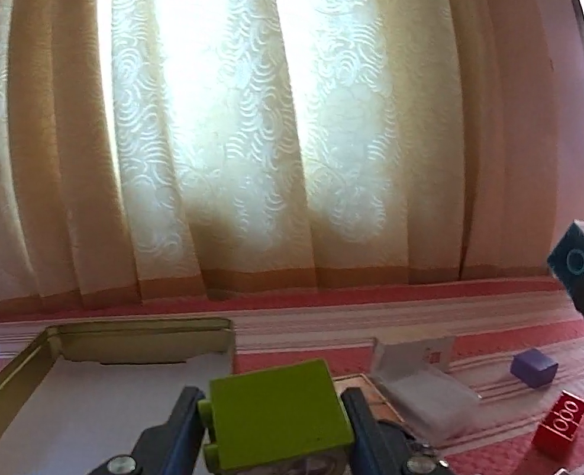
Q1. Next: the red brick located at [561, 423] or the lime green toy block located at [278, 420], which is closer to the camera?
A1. The lime green toy block is the nearer one.

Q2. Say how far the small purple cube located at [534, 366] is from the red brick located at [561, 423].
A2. They're about 8.9cm apart.

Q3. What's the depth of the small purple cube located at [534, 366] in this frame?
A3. 27.1cm from the camera.

